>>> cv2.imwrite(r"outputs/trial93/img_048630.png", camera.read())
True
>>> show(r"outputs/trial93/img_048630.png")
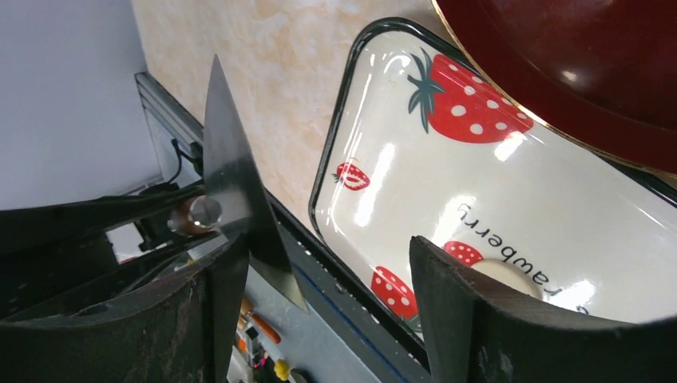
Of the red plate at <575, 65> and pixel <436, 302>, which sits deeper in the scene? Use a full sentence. For the red plate at <575, 65> versus pixel <436, 302>, the deeper object is the red plate at <575, 65>.
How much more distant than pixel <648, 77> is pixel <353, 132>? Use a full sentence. Along the optical axis, pixel <353, 132> is offset behind pixel <648, 77> by 150 mm.
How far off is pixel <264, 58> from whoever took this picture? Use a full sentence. The range from the camera to pixel <264, 58> is 350 mm.
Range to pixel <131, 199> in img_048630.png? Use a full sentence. In camera coordinates, pixel <131, 199> in img_048630.png has a depth of 211 mm.
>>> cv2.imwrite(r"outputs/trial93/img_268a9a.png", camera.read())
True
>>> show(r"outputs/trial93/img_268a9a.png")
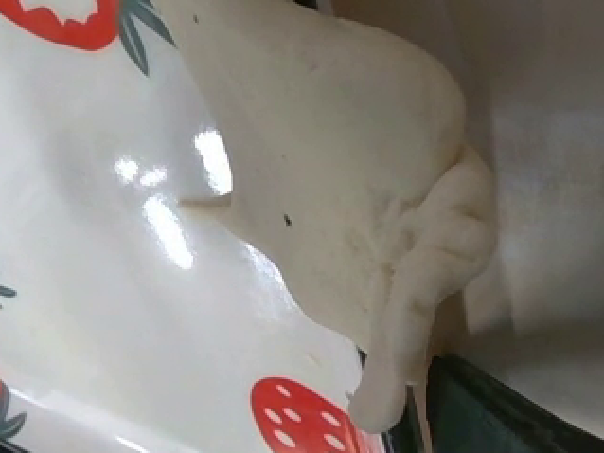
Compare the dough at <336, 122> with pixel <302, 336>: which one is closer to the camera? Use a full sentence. Between the dough at <336, 122> and pixel <302, 336>, the one closer to the camera is the dough at <336, 122>.
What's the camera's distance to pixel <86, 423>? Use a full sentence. In camera coordinates, pixel <86, 423> has a depth of 268 mm.
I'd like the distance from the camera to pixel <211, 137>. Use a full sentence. The z-distance from the camera to pixel <211, 137> is 133 mm.
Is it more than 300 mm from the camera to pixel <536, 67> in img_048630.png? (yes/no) No.
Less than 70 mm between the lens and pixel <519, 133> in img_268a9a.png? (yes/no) No.
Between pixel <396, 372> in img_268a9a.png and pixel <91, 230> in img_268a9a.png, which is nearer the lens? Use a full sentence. The nearer to the camera, of pixel <91, 230> in img_268a9a.png and pixel <396, 372> in img_268a9a.png, is pixel <396, 372> in img_268a9a.png.
